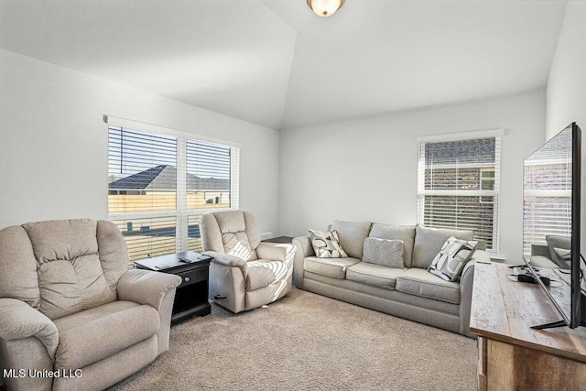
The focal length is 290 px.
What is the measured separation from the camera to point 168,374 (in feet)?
6.81

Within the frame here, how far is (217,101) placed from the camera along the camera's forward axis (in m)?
3.92

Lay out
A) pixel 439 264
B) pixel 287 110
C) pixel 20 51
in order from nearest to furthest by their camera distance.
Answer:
pixel 20 51
pixel 439 264
pixel 287 110

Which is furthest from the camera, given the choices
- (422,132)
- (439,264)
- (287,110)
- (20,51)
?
(287,110)

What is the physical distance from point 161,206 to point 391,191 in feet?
10.1

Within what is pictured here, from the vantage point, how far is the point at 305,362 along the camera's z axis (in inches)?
88.6

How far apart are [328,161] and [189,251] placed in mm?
2516

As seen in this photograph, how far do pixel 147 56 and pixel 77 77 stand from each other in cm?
68

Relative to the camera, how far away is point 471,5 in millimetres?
2463

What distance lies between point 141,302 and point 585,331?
260 centimetres

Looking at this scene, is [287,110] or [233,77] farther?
[287,110]

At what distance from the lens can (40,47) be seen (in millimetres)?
2408

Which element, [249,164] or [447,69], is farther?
[249,164]

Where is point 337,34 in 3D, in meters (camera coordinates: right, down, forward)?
(0.47, -1.72, 3.10)

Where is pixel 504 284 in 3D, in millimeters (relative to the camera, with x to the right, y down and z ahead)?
(1355, 568, 1854)

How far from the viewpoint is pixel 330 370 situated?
7.05ft

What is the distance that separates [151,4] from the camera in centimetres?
238

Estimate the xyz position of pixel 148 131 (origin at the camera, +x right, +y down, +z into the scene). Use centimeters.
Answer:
(-168, -75, 338)

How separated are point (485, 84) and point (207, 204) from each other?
3787 millimetres

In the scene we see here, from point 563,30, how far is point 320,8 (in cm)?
196

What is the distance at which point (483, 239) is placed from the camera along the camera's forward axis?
3.56m

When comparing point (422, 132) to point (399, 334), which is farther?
point (422, 132)

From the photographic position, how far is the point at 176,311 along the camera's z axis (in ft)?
9.35
